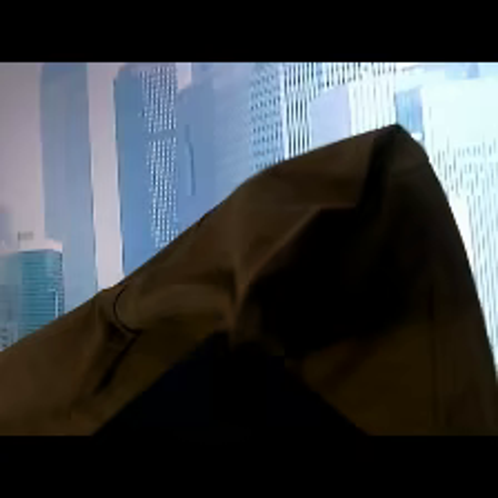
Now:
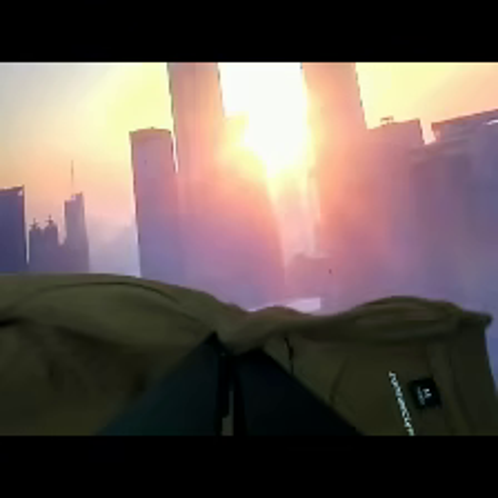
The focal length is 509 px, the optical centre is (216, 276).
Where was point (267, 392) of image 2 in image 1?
on the gripper
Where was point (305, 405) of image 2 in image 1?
on the gripper
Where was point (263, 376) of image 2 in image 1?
on the gripper
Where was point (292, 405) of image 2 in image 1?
on the gripper
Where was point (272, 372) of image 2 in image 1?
on the gripper
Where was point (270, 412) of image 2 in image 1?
on the gripper
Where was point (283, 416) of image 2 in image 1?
on the gripper
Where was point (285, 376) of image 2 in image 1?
on the gripper
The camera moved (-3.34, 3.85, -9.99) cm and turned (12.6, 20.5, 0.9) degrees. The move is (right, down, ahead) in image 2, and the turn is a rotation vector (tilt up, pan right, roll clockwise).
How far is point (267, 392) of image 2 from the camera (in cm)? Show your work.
Match in image 1: it moves with the camera, so can't triangulate
Depth by eye: about 14.0 cm
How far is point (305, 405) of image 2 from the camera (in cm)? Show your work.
Match in image 1: it moves with the camera, so can't triangulate
Depth by eye: about 13.0 cm
